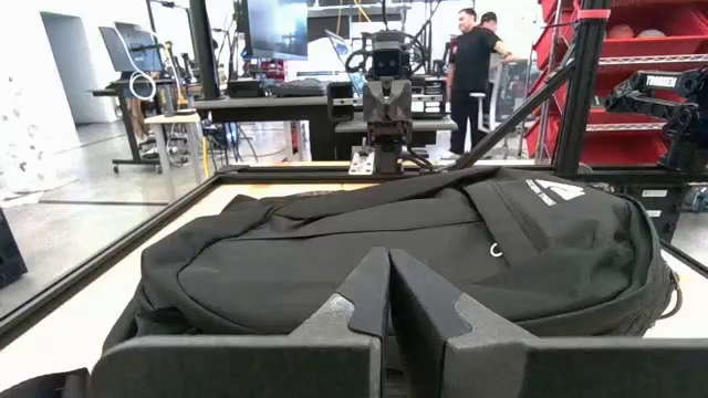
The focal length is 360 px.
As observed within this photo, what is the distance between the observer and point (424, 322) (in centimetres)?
6.9

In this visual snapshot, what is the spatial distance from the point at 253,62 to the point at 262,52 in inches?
4.14

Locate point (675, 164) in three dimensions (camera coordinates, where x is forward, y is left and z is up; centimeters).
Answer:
(72.9, -65.6, 7.9)

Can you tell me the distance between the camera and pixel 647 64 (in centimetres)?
176.0

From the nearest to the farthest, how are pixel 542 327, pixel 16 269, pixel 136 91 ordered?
pixel 542 327 → pixel 16 269 → pixel 136 91

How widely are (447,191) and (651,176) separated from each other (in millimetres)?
599

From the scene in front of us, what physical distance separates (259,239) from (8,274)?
2.331m

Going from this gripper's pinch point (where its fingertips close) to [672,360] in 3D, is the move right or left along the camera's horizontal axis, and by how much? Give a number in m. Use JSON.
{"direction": "right", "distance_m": 0.021}

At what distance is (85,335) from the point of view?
34.6cm

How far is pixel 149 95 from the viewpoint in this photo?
307.0 cm

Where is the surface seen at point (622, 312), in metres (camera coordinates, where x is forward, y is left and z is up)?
(0.224, -0.168, -0.070)

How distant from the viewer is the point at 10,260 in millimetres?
1890

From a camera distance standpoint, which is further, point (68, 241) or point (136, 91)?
point (136, 91)

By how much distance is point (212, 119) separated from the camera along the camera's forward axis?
1.158 m

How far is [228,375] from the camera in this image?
35 mm

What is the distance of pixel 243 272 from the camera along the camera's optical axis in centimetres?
29.7

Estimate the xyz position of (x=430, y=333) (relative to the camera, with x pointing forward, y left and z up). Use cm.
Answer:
(6.6, -1.4, -2.4)

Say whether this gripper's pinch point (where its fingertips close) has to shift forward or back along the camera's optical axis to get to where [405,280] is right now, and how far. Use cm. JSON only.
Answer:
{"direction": "back", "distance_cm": 2.7}

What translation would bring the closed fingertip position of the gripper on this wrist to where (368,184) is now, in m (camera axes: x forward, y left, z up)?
(0.632, -0.015, 0.057)

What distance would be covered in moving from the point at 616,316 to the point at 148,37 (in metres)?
4.020

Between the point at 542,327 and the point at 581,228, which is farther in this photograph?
the point at 581,228

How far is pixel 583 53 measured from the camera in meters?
0.630

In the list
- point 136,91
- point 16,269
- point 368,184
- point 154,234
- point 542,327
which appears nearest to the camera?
point 542,327

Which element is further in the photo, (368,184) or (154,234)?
(368,184)

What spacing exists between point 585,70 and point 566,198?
18.49 inches

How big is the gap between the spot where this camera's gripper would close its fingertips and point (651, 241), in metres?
0.248

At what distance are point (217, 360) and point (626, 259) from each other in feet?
0.991
